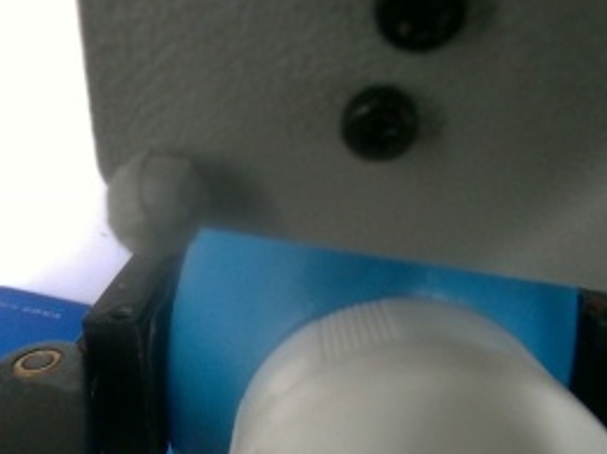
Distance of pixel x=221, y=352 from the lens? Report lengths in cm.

About 7.4 centimetres.

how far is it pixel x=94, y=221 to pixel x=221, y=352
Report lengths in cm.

Best guess: 30.4 centimetres.

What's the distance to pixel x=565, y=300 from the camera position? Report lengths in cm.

Roughly 7.7 centimetres.

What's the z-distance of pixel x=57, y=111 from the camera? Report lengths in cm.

Maybe 32.7 centimetres.

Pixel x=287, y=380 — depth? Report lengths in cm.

Roughly 6.0 centimetres from the viewpoint.

